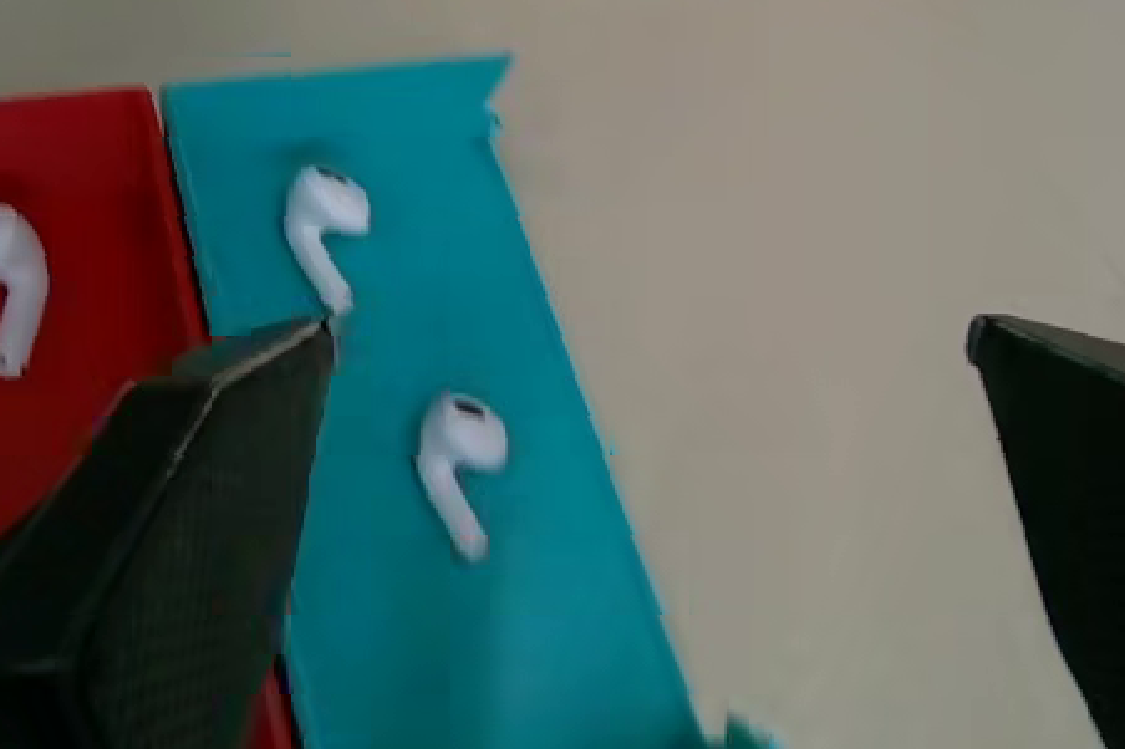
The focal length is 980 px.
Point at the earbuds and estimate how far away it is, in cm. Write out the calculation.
Pixel: (454, 446)
Edges: (448, 535), (471, 400)
Span in the image = √((471 − 448)² + (535 − 400)²) = 137 px
Physical span ≈ 2.8 cm
Distance = focal length × physical span / span in the image = 980 × 2.8 / 137 = 20.0 cm
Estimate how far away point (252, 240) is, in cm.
21.0
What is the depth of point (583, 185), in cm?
25.0
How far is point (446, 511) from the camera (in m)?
0.199
